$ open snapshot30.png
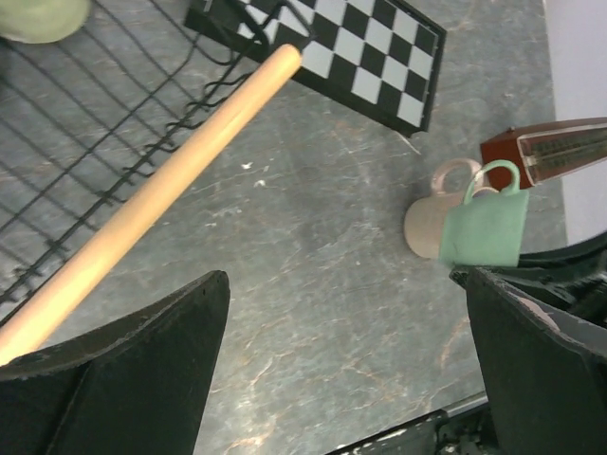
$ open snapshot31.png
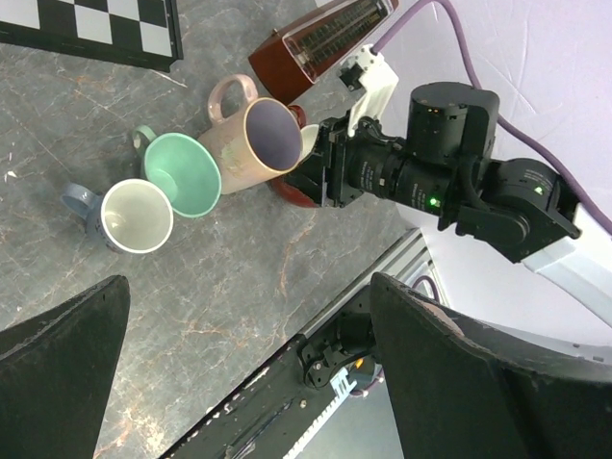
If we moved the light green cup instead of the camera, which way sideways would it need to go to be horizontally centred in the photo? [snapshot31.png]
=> right
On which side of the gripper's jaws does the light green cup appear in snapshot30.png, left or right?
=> right
